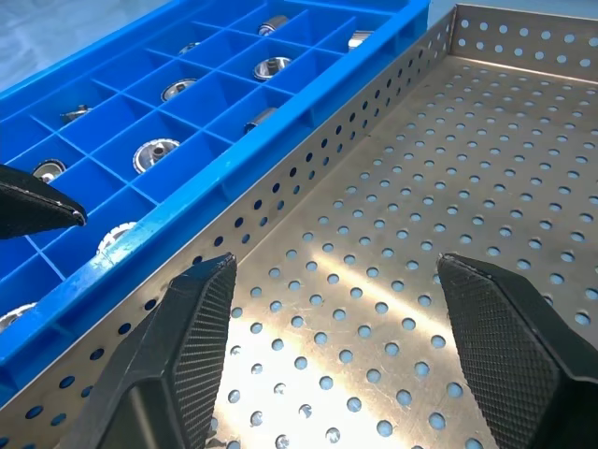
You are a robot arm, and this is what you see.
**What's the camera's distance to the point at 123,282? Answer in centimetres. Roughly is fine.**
Measured from the camera, the point at 123,282 is 17 centimetres away.

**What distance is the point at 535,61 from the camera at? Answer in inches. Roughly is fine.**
From the viewpoint of this photo, the point at 535,61 is 12 inches away.

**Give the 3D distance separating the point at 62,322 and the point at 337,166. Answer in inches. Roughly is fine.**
The point at 337,166 lies at a distance from the point at 62,322 of about 8 inches.

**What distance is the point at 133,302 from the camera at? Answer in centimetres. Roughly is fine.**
Measured from the camera, the point at 133,302 is 17 centimetres away.

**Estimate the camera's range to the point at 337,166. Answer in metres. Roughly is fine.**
Seen from the camera, the point at 337,166 lies at a depth of 0.27 metres.

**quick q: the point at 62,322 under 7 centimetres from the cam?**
No.

